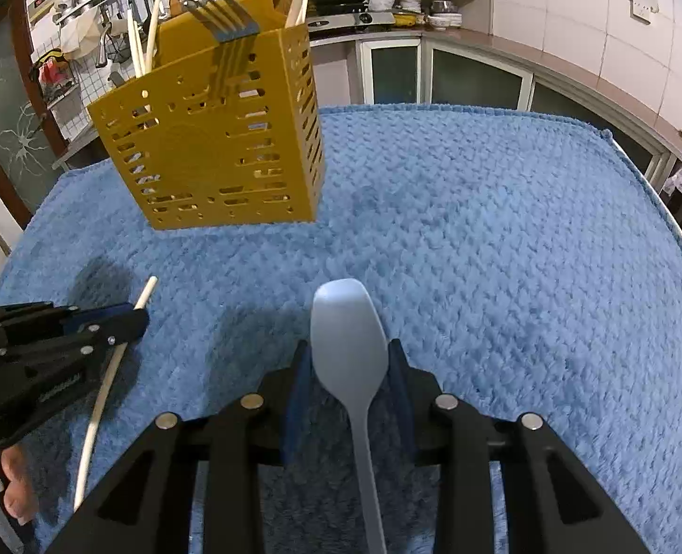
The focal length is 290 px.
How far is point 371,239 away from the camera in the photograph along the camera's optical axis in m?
0.183

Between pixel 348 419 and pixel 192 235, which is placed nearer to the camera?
pixel 348 419

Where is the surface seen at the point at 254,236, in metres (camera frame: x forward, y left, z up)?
(0.195, 0.060, 0.028)

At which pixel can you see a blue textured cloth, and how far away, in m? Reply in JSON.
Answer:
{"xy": [511, 244], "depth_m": 0.169}

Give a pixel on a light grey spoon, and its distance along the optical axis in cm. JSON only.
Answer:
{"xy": [349, 339], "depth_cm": 12.3}

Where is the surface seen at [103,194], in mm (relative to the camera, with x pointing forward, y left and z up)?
(281, 322, 108)

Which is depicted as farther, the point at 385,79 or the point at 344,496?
the point at 385,79

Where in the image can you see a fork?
(226, 20)

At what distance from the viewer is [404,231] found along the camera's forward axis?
0.184 metres

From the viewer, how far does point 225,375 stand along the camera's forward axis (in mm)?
139

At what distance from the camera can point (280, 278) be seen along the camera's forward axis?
172mm

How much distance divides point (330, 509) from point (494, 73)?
116.1cm

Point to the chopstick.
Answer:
[106,381]

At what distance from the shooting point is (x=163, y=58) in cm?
15.1

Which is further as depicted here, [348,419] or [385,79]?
[385,79]

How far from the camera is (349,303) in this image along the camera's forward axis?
130mm

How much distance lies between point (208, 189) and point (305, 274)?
0.304ft

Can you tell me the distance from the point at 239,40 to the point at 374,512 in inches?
8.51

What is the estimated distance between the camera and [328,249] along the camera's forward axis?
7.12 inches

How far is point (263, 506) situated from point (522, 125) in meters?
0.428

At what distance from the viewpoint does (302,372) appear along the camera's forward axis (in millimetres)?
98
